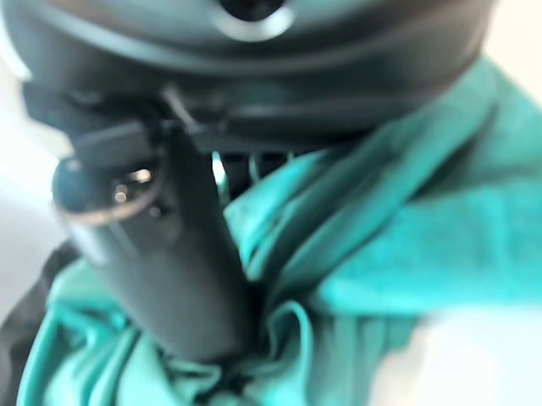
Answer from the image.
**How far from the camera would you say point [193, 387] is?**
75 millimetres.

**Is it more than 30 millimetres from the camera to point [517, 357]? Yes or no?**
Yes.

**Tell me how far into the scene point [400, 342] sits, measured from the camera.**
80 millimetres.

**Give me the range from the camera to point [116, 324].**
89 millimetres.

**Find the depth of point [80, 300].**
87 millimetres.

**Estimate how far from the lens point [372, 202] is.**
80 millimetres.

